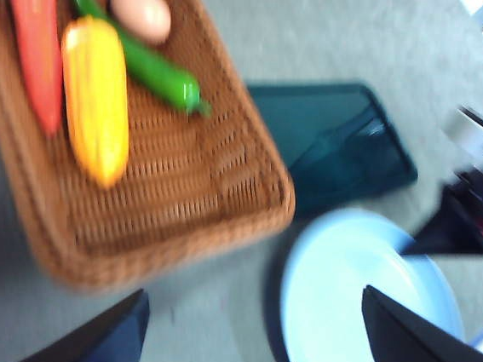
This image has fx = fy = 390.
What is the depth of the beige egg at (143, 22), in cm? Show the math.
Real size: about 4.7 cm
Endpoints: (120, 22), (170, 22)
Size in the image = 170 - 120 = 50 px
Depth = focal length * real size / size in the image = 390 * 4.7 / 50 = 36.7 cm
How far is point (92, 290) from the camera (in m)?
0.23
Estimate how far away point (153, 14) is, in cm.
36.7
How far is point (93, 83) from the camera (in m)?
0.29
